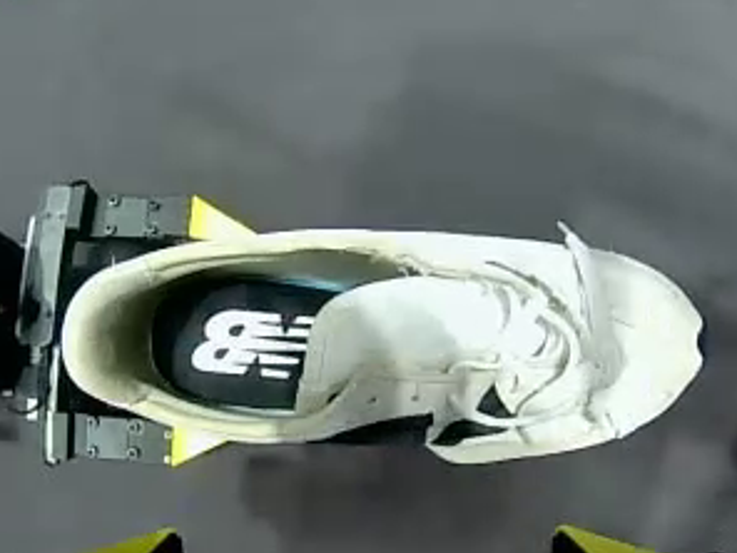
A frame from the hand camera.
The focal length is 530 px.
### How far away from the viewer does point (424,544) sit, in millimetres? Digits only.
259

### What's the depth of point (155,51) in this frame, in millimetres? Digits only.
289

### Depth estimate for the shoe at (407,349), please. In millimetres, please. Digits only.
170

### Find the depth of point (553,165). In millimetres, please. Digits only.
286

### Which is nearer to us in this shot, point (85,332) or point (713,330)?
point (85,332)

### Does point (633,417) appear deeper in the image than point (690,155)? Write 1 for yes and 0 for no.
0

